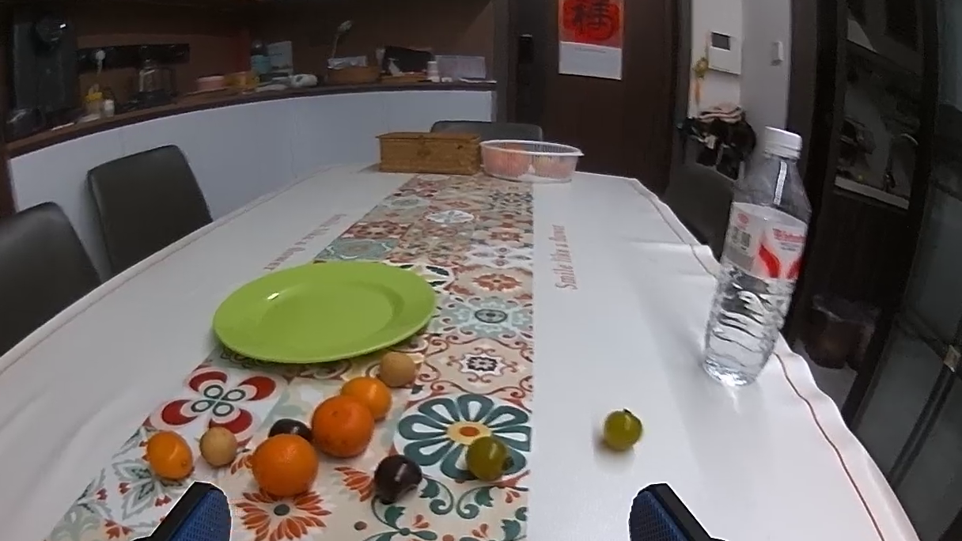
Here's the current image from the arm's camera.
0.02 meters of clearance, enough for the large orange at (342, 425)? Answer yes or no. No
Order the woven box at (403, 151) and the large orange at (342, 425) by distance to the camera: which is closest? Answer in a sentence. The large orange is closer to the camera.
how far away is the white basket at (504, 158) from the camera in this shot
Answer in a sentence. I'd estimate 1.111 meters.
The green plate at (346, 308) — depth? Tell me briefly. Around 0.492 meters.
